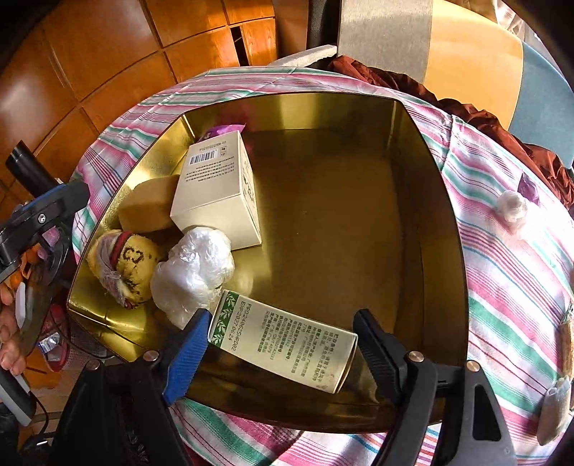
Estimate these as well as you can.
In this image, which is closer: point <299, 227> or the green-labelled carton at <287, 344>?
The green-labelled carton at <287, 344>.
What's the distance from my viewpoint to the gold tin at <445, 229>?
Approx. 11.1 cm.
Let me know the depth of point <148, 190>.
Approx. 16.6 cm.
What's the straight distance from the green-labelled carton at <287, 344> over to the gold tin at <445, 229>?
Approx. 11.6 cm.
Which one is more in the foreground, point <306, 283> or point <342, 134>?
Point <306, 283>.
